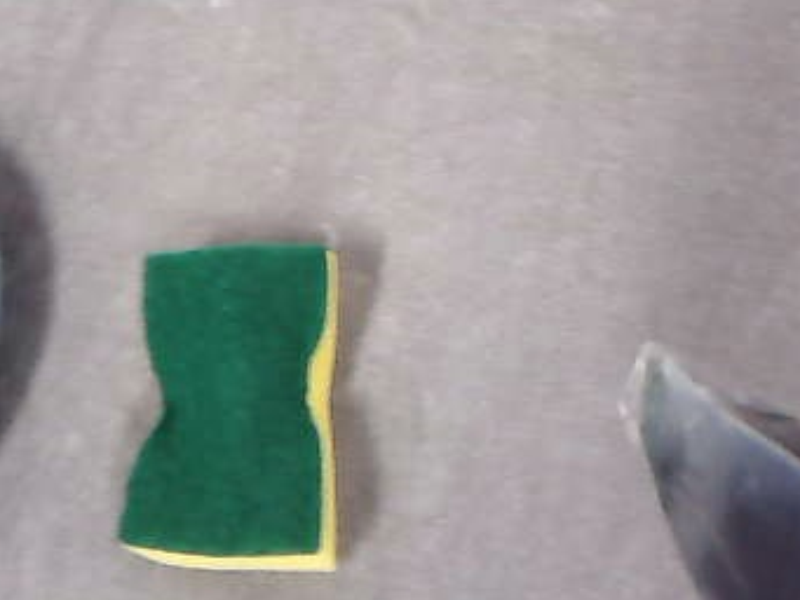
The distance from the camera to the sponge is 32.4cm.
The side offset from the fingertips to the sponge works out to 1.4cm to the left.
